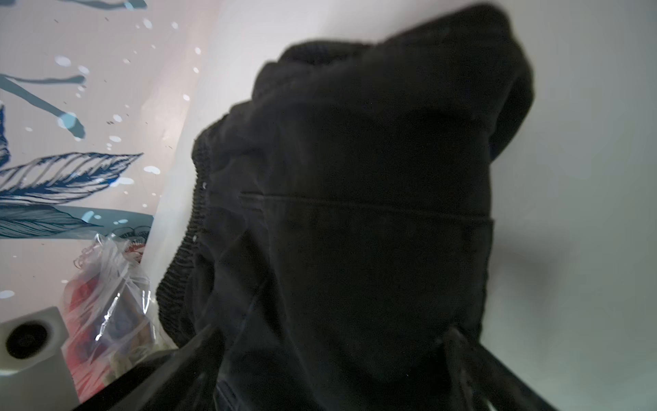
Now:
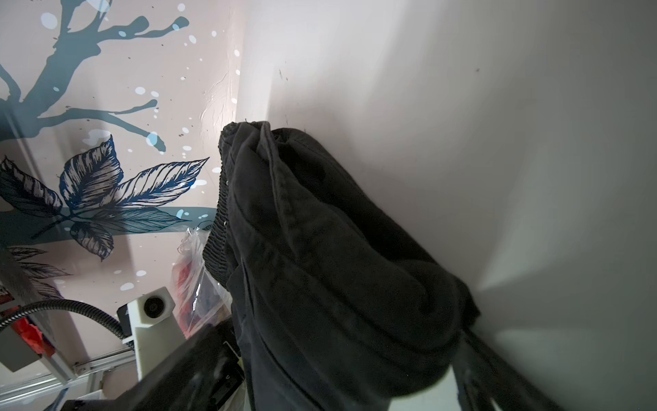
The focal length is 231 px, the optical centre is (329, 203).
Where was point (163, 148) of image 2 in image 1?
[81, 134]
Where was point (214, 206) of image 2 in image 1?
[138, 209]
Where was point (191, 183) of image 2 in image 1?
[112, 181]
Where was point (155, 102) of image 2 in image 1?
[82, 79]
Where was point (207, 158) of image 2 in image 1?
[140, 154]
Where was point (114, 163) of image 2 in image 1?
[0, 142]
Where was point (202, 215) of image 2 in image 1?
[120, 220]
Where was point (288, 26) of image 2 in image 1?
[274, 43]
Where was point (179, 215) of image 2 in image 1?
[86, 218]
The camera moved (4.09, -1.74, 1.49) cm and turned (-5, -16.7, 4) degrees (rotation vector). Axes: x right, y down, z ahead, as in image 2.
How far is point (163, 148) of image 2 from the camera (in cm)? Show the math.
Match in image 1: (81, 134)
Lens distortion: small
Corrected for the turn = (81, 134) rotated by (5, 16.7, -4) degrees = (187, 141)
Disparity in x = 187 - 163 = 24 px
Pixels from centre = 187 - 329 = -142 px
Depth = (focal length × move right - pixels from centre × move ahead) / disparity = (231 × 4.09 - (-142) × 1.49) / 24 = (944.79 - (-211.58)) / 24 = 1156.37 / 24 = 48.2 cm
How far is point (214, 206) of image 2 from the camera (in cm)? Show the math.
Match in image 1: (138, 209)
Lens distortion: small
Corrected for the turn = (138, 209) rotated by (5, 16.7, -4) degrees = (232, 198)
Disparity in x = 232 - 214 = 18 px
Pixels from centre = 232 - 329 = -97 px
Depth = (focal length × move right - pixels from centre × move ahead) / disparity = (231 × 4.09 - (-97) × 1.49) / 18 = (944.79 - (-144.53)) / 18 = 1089.32 / 18 = 60.5 cm
